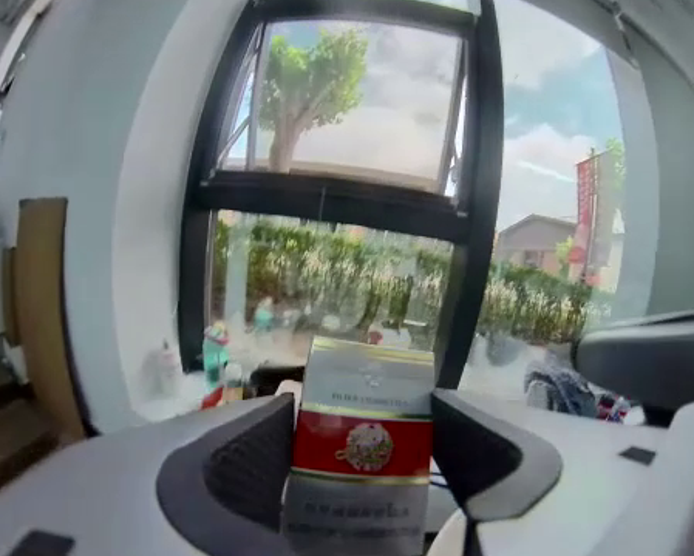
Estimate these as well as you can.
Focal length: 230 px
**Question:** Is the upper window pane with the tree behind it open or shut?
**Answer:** It is tilted open.

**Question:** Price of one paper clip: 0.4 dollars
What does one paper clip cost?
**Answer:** 0.4 dollars

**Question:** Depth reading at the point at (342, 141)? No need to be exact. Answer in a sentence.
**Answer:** From the viewpoint of this photo, the point at (342, 141) is 70 centimetres away.

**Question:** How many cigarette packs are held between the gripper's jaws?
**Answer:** One

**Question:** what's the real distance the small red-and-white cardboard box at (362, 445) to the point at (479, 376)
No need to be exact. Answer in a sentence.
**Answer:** The distance of the small red-and-white cardboard box at (362, 445) from the point at (479, 376) is about 91 centimetres.

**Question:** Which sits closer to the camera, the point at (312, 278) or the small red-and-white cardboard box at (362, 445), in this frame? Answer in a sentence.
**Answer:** Depth-wise, of the point at (312, 278) and the small red-and-white cardboard box at (362, 445), the nearer is the small red-and-white cardboard box at (362, 445).

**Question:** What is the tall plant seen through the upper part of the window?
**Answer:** It is a leafy green tree.

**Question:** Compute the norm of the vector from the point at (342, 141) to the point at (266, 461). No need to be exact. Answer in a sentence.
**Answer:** Measured in 3D, the distance from the point at (342, 141) to the point at (266, 461) is 82 centimetres.

